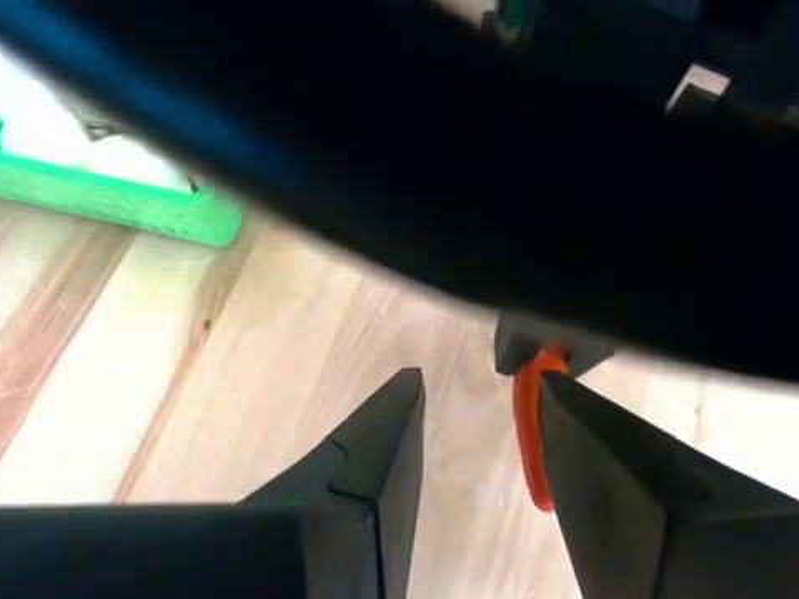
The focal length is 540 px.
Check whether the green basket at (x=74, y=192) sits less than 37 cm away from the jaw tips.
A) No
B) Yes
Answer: B)
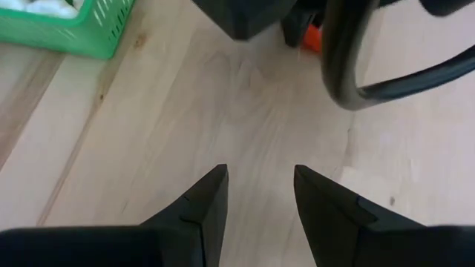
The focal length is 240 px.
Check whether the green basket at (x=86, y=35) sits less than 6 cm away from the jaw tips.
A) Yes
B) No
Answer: B)
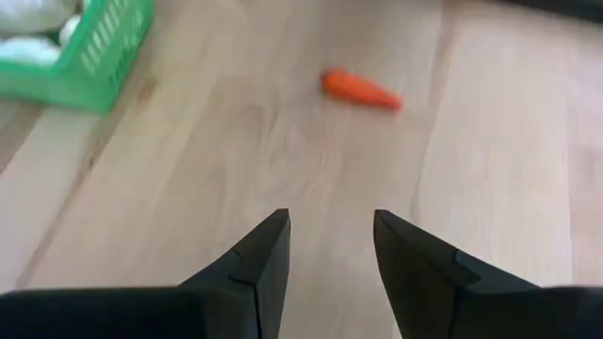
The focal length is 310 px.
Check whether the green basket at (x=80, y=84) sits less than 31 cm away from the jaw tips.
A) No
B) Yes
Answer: B)
